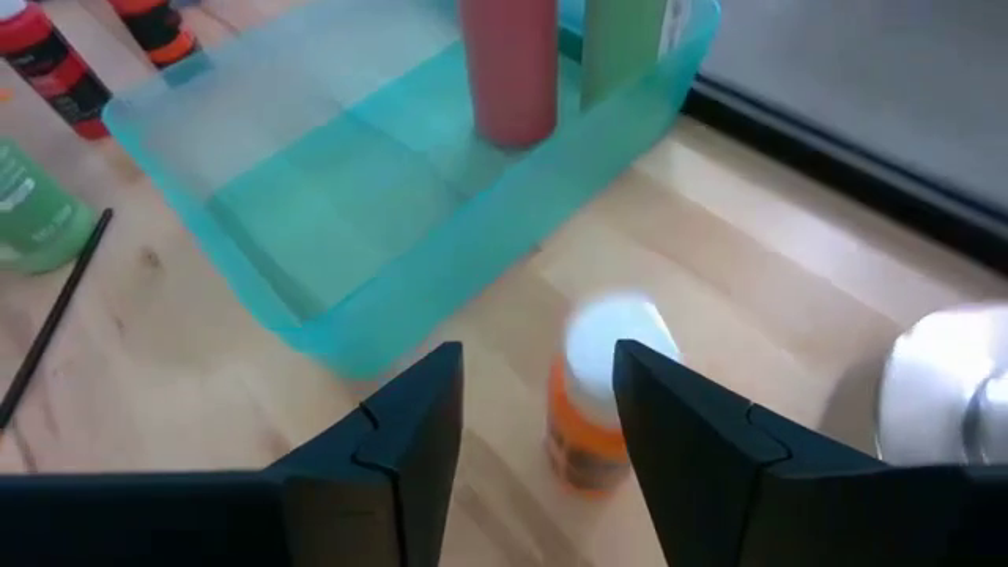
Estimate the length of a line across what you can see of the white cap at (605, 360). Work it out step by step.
Actual size ≈ 3.0 cm
Edges: (571, 400), (654, 305)
Size in the image = √((654 − 571)² + (400 − 305)²) = 126 px
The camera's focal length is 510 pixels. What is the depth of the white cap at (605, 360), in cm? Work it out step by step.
Distance from the camera = focal length × actual size / size in the image = 510 × 3.0 / 126 = 12.1 cm
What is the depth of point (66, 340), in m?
0.249
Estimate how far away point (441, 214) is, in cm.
27.3
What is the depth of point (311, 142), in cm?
31.4
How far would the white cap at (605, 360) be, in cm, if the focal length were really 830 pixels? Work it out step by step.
Distance from the camera = focal length × actual size / size in the image = 830 × 3.0 / 126 = 19.8 cm
